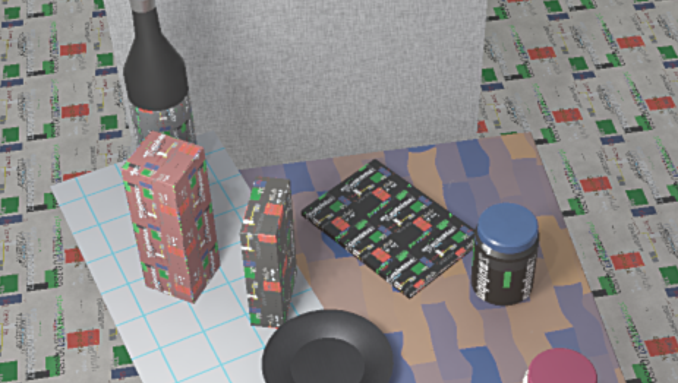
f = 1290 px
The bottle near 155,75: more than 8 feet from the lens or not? no
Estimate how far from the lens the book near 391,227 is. about 5.3 feet
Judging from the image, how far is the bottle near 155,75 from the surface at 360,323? about 1.3 feet
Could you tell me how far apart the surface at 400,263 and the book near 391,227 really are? about 0.2 feet
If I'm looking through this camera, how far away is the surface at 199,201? about 4.8 feet
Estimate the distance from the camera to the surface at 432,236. about 5.3 feet
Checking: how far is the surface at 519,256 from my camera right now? about 4.8 feet
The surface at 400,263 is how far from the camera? about 5.2 feet
